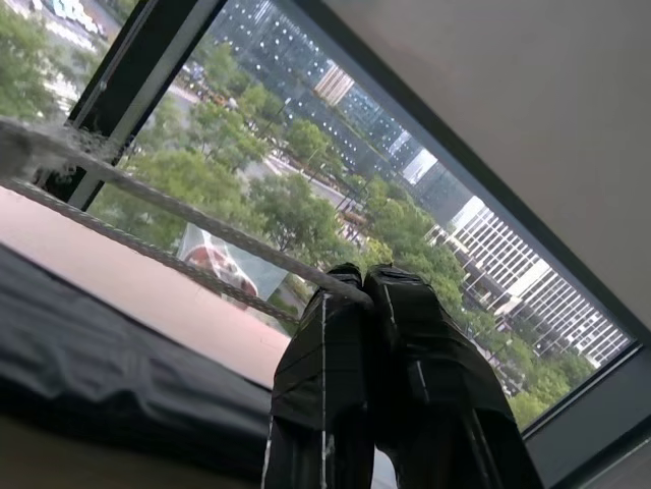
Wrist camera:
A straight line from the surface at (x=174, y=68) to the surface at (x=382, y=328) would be 29.0 in long.
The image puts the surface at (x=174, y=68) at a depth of 26.9 in.
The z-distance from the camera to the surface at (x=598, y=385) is 36.3 in.
